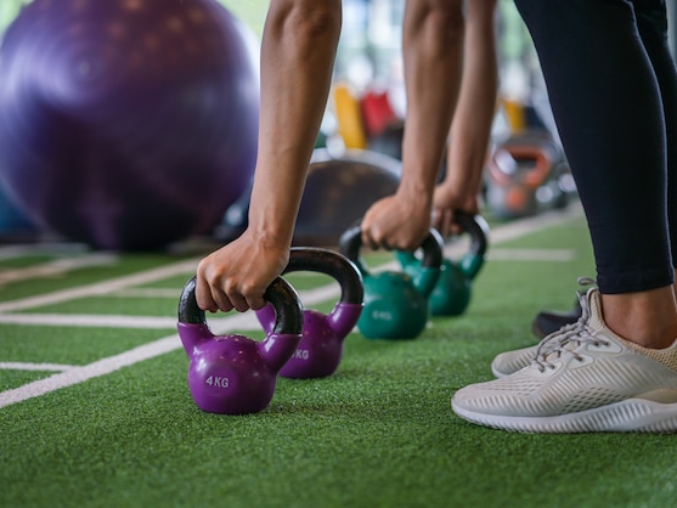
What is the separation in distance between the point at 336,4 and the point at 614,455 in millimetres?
913

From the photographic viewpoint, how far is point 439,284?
3.17 metres

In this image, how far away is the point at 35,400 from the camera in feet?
6.92

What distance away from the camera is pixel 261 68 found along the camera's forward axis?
191 cm

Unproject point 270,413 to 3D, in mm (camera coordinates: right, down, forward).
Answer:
(-128, 301, 1966)

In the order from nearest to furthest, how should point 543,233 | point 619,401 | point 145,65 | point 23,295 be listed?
point 619,401
point 23,295
point 145,65
point 543,233

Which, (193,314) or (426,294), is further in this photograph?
(426,294)

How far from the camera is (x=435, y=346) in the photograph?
2688mm

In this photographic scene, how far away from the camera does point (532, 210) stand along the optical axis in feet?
23.6

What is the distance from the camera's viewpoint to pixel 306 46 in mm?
1858

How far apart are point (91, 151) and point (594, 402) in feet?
10.9

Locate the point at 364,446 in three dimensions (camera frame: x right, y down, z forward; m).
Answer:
(0.04, 0.32, 1.72)

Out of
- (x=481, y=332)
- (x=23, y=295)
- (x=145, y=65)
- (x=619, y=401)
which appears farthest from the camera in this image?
(x=145, y=65)

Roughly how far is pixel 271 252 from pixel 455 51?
1141mm

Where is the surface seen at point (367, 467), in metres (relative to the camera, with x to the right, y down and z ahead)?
(0.04, 0.33, 1.59)

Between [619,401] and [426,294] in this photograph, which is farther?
[426,294]

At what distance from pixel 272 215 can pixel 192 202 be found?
10.3 feet

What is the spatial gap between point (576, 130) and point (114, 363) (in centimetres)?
129

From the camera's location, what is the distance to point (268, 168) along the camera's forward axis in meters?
1.87

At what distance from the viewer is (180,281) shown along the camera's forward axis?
13.8 ft

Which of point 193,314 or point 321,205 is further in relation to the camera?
point 321,205

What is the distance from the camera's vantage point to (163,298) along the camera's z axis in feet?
12.2

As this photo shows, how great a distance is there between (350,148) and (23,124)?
20.4ft
